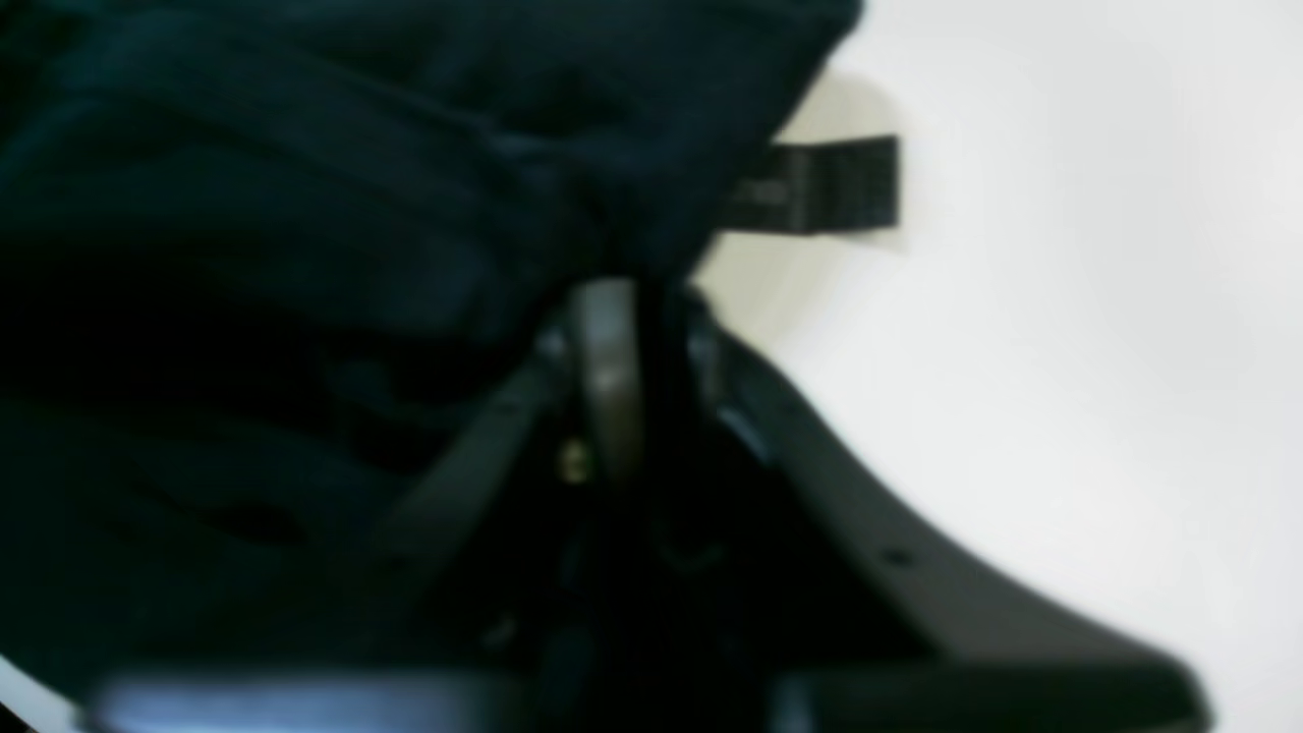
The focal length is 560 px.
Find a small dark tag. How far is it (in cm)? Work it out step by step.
Pixel: (813, 187)
Opposite edges: (807, 143), (812, 234)
Span in pixels = √((812 - 807)² + (234 - 143)²) = 91 px
True span ≈ 1.9 cm
Depth = focal length · true span / span in pixels = 560 · 1.9 / 91 = 11.7 cm
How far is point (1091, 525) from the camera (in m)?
0.115
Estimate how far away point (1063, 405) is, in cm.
11.7
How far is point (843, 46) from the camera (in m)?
0.124
